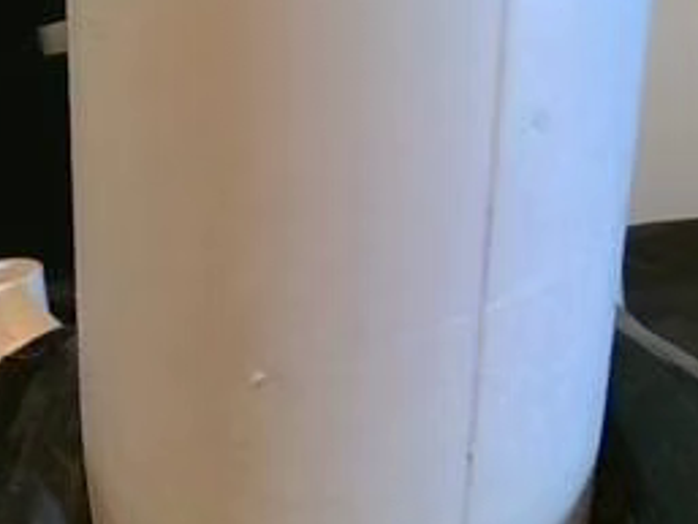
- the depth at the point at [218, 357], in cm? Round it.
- Somewhere near 6 centimeters.
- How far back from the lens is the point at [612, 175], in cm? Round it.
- Looks like 7 centimeters.
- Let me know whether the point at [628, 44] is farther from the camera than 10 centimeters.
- No.
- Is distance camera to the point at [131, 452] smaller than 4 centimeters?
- No.
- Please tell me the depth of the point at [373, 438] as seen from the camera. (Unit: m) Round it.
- Roughly 0.06 meters from the viewpoint.
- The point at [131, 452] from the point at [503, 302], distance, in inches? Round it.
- Straight line: 1 inch.
